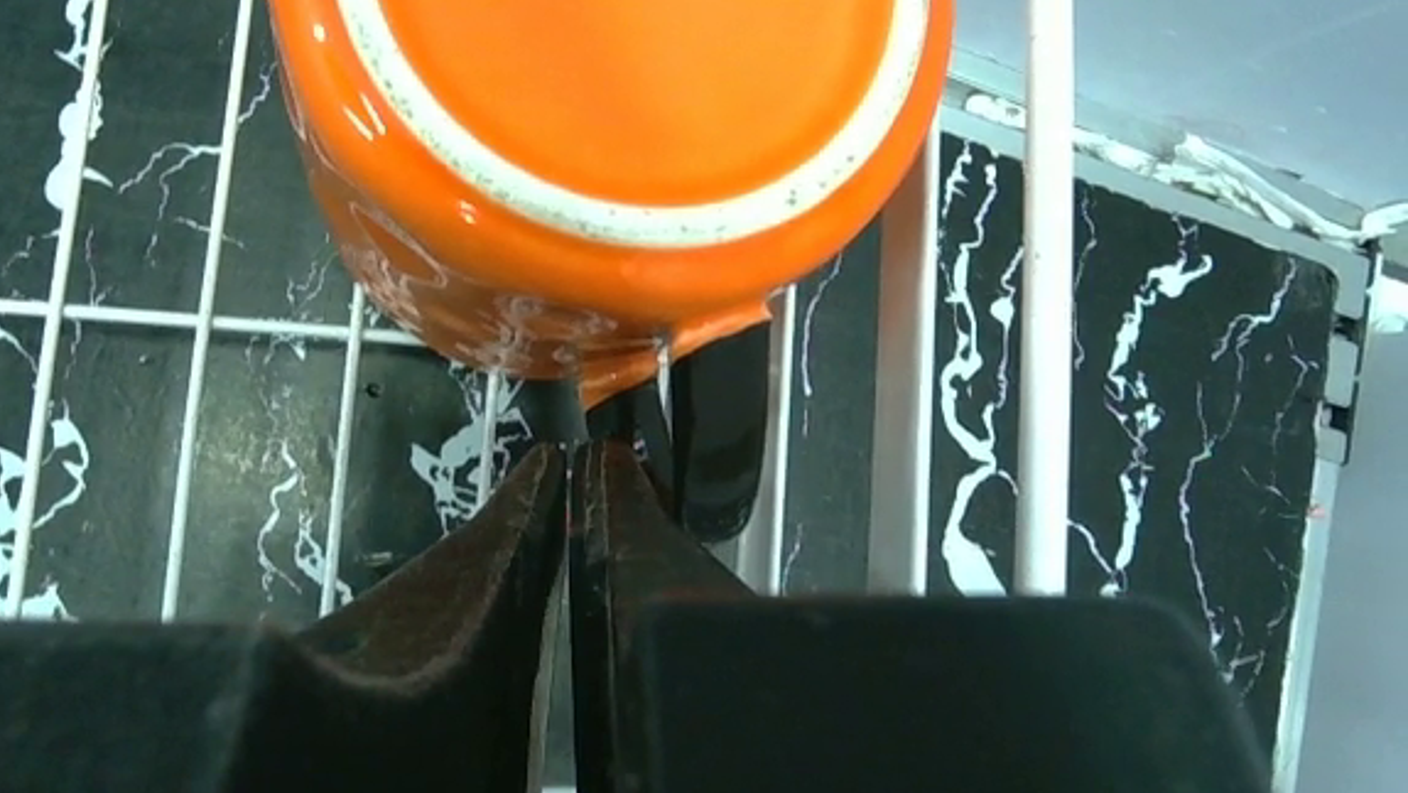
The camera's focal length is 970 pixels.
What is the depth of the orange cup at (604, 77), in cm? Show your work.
True size ≈ 6.9 cm
Opposite edges: (285, 77), (943, 77)
Size in pixels = 943 - 285 = 658 px
Distance = focal length × true size / size in pixels = 970 × 6.9 / 658 = 10.2 cm
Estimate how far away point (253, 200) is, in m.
0.222
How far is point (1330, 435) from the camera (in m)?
0.301
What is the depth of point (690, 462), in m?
0.125
